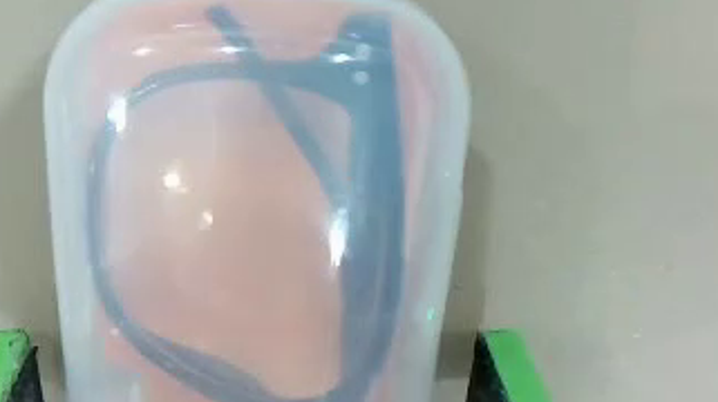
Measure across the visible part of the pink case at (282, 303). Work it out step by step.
True size ≈ 6.8 cm
Opposite edges: (59, 303), (443, 303)
Size in the image = 443 - 59 = 384 px
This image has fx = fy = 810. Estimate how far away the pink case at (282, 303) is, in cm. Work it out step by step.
Distance = focal length × true size / size in the image = 810 × 6.8 / 384 = 14.3 cm
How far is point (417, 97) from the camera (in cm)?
12.8
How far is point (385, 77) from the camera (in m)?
0.127
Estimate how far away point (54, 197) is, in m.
0.131
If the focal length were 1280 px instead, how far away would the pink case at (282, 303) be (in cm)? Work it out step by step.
Distance = focal length × true size / size in the image = 1280 × 6.8 / 384 = 22.7 cm
